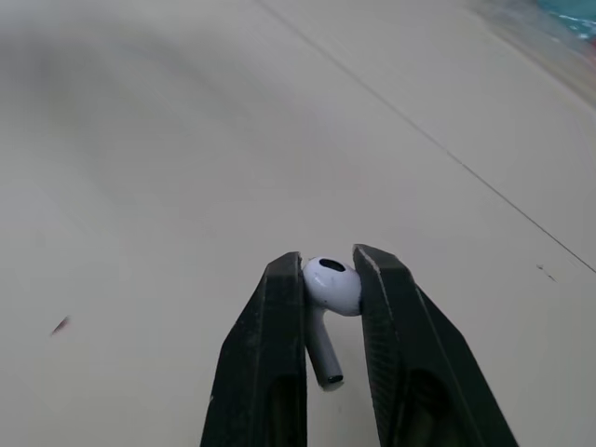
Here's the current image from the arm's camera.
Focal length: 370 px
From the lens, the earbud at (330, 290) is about 8.4 centimetres away.
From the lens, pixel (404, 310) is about 6.9 centimetres away.
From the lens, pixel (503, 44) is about 31.2 centimetres away.
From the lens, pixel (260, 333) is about 6.6 centimetres away.
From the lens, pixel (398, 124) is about 22.8 centimetres away.
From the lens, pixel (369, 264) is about 8.4 centimetres away.
